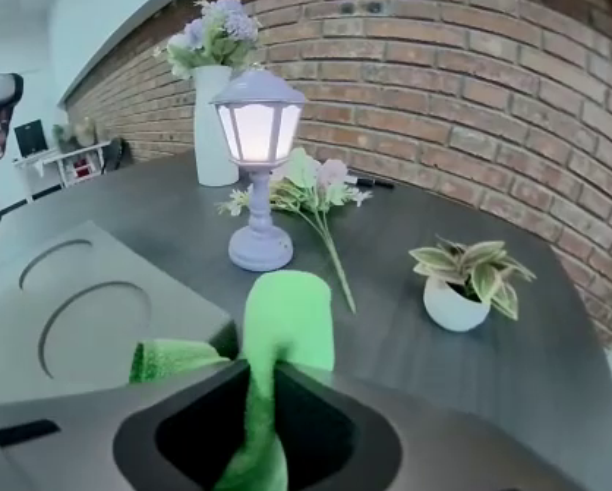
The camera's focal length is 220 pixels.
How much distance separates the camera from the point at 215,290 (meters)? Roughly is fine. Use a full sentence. The distance from the camera to the point at 215,290 is 0.19 m.
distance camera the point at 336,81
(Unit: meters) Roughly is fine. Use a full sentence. Relative to the camera, the point at 336,81 sits at a depth of 0.54 m.
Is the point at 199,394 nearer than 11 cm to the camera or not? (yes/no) Yes.
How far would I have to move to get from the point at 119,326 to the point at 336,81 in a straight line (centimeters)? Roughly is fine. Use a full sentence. The point at 119,326 and the point at 336,81 are 69 cm apart.
